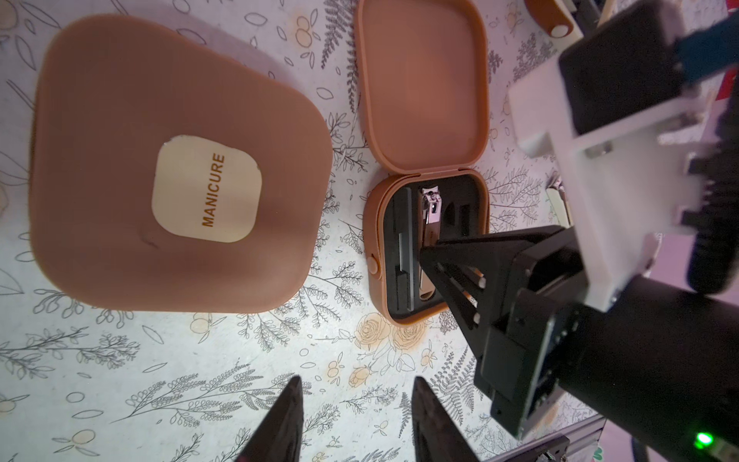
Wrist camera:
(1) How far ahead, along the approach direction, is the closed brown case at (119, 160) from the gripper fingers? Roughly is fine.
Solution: 4 cm
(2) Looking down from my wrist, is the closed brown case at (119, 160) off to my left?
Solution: Yes
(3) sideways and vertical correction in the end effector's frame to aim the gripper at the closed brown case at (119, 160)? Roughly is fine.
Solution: 9 cm left, 7 cm up
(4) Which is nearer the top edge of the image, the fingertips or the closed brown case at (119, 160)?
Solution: The closed brown case at (119, 160)
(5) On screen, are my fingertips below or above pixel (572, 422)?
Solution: Above
